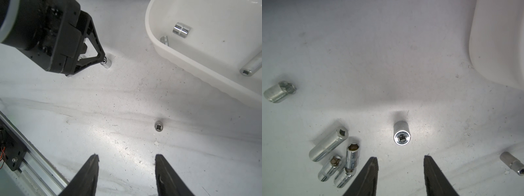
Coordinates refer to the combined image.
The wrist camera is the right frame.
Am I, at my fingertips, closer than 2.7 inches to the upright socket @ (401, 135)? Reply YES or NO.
YES.
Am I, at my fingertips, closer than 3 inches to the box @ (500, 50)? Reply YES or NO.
NO.
